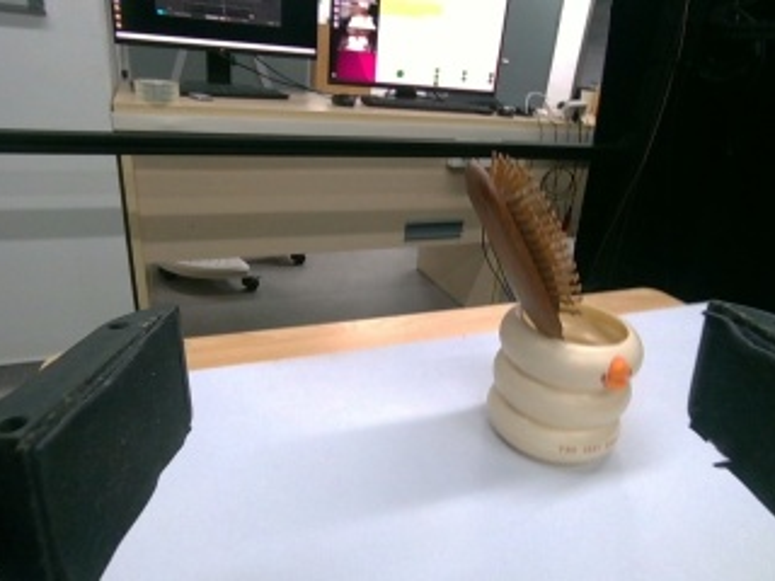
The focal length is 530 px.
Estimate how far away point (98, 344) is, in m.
0.076
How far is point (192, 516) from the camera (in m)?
0.321
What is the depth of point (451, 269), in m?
2.093
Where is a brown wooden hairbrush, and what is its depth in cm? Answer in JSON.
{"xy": [517, 211], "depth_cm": 32.1}
